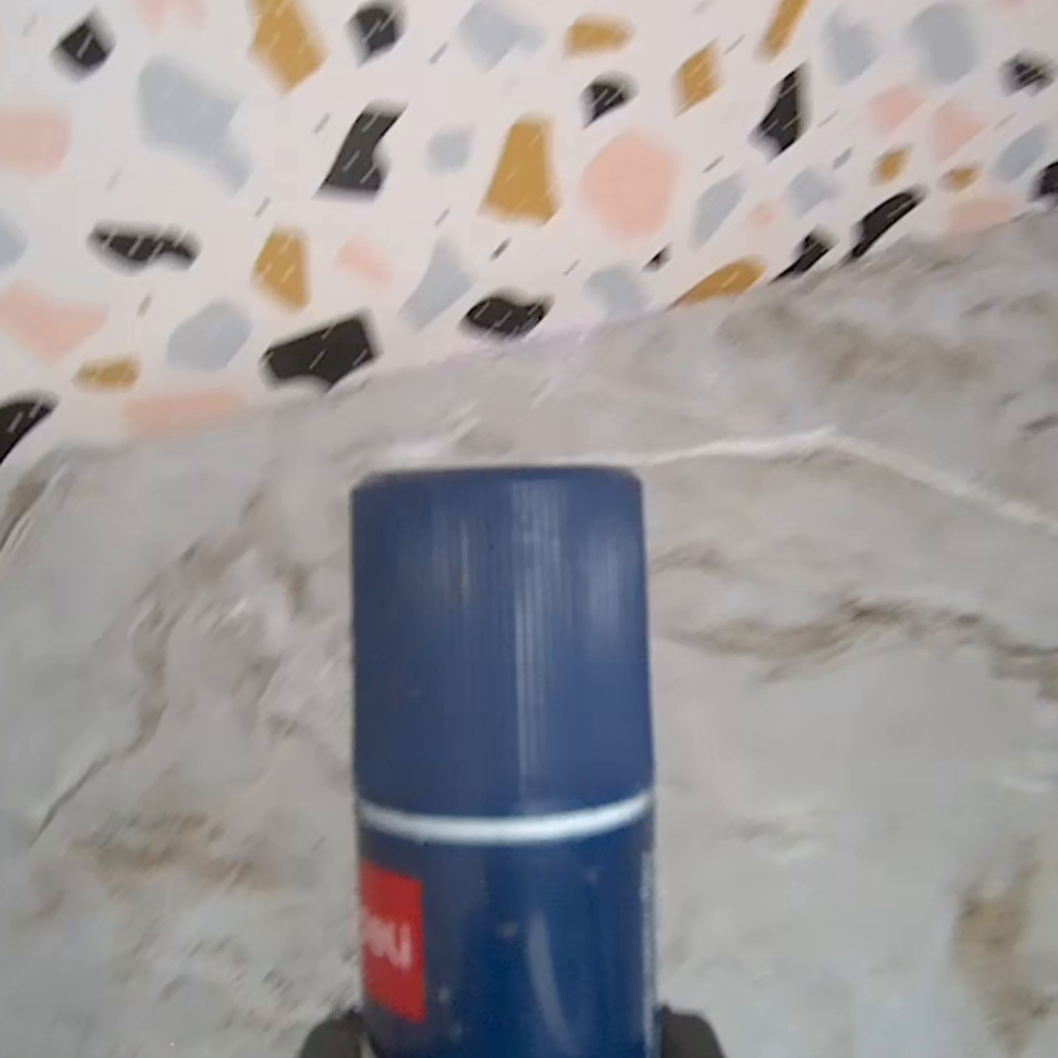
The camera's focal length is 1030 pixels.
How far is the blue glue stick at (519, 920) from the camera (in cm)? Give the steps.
True size ≈ 2.3 cm
Edge pixels: (361, 923), (652, 919)
Size in the image = √((652 - 361)² + (923 - 919)²) = 291 px
Depth = focal length · true size / size in the image = 1030 · 2.3 / 291 = 8.1 cm
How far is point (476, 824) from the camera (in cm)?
7.6
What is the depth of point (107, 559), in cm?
42.1
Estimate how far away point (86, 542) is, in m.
0.43
